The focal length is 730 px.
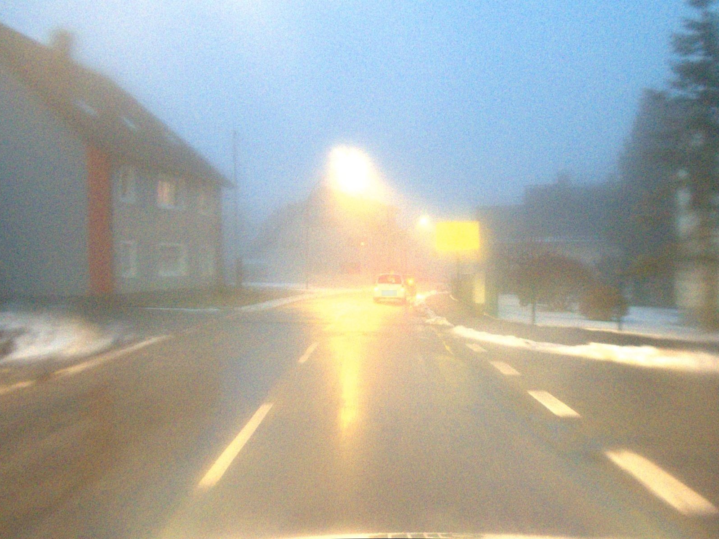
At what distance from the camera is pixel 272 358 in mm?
12002

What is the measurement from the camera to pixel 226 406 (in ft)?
26.3

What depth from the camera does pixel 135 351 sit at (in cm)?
1307

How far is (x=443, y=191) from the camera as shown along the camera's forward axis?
153 feet

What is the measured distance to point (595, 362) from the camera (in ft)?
38.3

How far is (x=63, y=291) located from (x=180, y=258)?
23.8 ft

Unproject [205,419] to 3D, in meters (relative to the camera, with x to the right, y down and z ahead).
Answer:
(-1.53, 1.43, 7.32)

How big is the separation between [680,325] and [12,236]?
74.4ft

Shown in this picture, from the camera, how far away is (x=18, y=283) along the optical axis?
88.2 feet

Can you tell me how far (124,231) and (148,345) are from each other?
14.7 m

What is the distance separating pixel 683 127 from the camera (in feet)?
59.4

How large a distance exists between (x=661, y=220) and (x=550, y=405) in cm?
1182

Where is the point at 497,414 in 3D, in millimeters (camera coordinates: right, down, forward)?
(1424, 1431, 7461)

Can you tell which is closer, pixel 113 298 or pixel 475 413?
pixel 475 413

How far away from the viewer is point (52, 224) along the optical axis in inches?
1048

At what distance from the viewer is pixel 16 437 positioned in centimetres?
654

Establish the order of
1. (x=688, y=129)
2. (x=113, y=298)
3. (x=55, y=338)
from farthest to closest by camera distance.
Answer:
(x=113, y=298), (x=688, y=129), (x=55, y=338)

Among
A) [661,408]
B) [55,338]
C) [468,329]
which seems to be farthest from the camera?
[468,329]

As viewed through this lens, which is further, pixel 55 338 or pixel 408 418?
pixel 55 338

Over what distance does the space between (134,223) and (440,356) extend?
24060mm

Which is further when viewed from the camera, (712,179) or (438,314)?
(438,314)

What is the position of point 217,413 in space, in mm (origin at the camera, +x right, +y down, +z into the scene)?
(-1472, 1423, 7585)

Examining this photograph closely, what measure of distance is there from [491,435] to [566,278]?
1742cm
